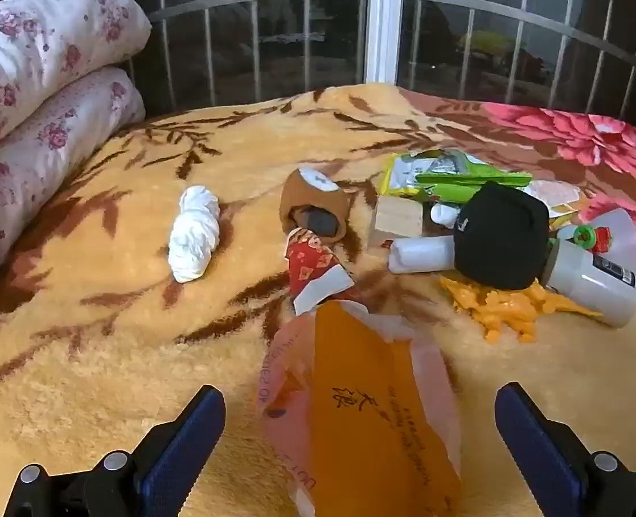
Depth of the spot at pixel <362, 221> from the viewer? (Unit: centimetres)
29 centimetres
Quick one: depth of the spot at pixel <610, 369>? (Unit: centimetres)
16 centimetres
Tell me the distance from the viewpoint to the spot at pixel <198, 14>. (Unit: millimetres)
594 millimetres
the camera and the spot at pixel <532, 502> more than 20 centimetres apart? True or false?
false
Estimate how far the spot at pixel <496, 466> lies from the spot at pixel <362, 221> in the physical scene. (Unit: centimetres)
21 centimetres
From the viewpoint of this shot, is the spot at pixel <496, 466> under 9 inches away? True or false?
true
